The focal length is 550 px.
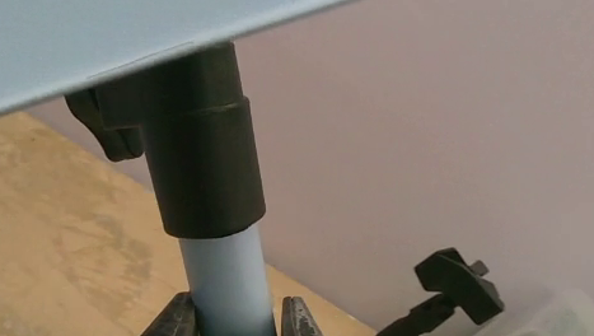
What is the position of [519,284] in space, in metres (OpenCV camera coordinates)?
(0.256, 0.135, 0.633)

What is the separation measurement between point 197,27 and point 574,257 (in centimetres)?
63.0

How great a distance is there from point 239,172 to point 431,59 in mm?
444

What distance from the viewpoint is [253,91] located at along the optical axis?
1.816 feet

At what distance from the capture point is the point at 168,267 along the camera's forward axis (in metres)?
0.551

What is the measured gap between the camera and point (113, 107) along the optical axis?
108mm

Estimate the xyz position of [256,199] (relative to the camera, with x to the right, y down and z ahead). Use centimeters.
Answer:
(-0.9, 0.7, 11.6)

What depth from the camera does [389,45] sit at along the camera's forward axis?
1.704 ft

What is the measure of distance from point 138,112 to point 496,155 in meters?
0.510

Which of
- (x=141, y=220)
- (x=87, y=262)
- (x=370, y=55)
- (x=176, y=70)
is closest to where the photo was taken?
(x=176, y=70)

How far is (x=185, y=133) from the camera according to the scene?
0.106m

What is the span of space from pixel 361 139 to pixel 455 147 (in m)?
0.094

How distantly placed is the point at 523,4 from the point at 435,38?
76 mm

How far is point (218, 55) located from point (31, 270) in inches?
16.63

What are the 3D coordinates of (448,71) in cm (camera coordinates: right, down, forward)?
(14.0, -8.8, 52.6)

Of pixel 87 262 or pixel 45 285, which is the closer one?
pixel 45 285

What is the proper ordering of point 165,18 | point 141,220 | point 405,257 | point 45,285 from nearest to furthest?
point 165,18, point 45,285, point 141,220, point 405,257

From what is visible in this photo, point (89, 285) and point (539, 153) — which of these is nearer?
point (89, 285)

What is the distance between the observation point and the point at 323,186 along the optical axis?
1.962ft

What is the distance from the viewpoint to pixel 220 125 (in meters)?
0.108

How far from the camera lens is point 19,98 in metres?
0.075

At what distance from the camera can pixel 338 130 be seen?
22.26 inches
